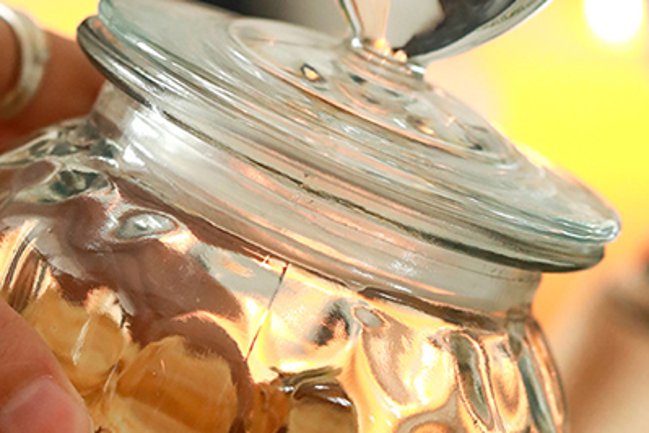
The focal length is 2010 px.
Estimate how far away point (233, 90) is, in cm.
32.3
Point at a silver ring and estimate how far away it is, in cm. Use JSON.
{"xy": [26, 57], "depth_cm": 43.3}
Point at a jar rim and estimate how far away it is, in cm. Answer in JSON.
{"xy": [337, 144], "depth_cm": 32.0}
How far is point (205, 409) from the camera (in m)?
0.32
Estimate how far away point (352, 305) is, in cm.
33.5
